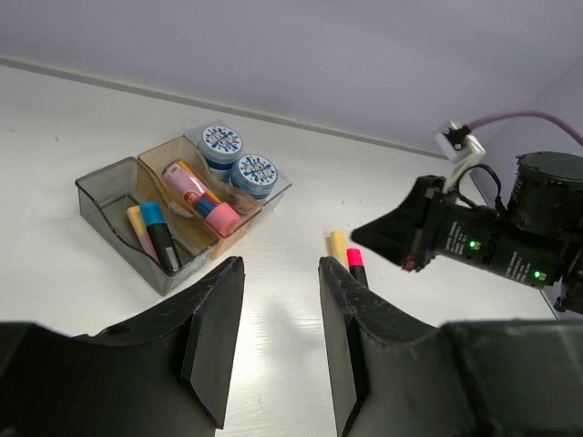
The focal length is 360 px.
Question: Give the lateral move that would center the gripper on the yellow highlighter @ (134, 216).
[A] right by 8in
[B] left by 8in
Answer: B

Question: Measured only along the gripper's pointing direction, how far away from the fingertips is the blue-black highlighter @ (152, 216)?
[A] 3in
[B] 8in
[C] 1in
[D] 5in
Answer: B

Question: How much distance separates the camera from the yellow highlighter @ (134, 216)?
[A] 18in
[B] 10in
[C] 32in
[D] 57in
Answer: A

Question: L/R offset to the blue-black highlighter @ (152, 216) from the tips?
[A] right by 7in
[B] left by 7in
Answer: B

